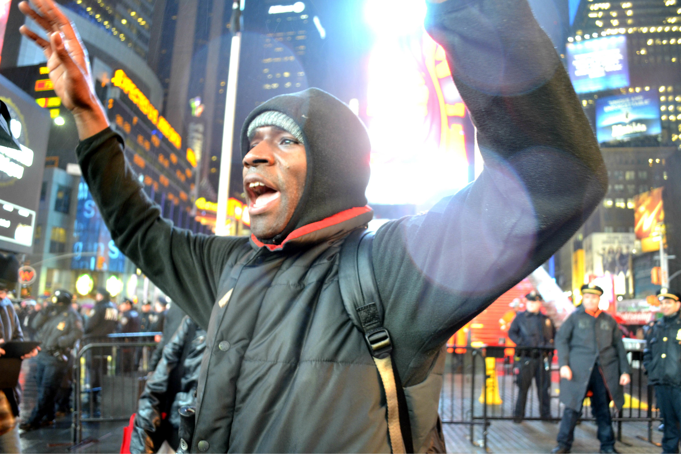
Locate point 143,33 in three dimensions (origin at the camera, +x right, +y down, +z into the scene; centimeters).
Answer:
(-108, -107, 245)

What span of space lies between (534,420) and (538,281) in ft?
20.9

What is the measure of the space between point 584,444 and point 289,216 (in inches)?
274

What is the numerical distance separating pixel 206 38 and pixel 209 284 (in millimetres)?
1823

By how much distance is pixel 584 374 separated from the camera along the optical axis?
242 inches

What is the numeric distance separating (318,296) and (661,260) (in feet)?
102

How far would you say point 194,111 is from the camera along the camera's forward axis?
761 cm

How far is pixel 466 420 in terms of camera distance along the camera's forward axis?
7.26m

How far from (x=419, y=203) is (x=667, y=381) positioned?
986 centimetres

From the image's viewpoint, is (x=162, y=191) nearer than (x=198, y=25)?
No

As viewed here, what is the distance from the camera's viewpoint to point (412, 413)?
1.17 metres

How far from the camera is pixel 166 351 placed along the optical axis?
11.5ft

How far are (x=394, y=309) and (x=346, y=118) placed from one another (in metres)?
0.78

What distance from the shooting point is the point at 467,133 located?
49.8 ft

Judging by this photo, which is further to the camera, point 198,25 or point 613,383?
point 613,383

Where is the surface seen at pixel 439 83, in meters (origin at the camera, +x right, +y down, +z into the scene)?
(3.29, -4.77, 14.76)

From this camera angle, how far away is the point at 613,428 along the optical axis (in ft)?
22.5

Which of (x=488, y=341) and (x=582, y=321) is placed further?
(x=488, y=341)

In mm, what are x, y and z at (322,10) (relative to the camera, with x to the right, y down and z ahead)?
(-127, -1567, 3211)

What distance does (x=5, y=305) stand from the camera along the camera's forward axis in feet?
18.8

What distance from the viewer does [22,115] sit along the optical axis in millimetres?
2314

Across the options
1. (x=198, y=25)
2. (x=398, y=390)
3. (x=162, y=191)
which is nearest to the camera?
(x=398, y=390)

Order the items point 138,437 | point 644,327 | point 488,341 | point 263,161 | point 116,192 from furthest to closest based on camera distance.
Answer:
1. point 488,341
2. point 644,327
3. point 138,437
4. point 116,192
5. point 263,161
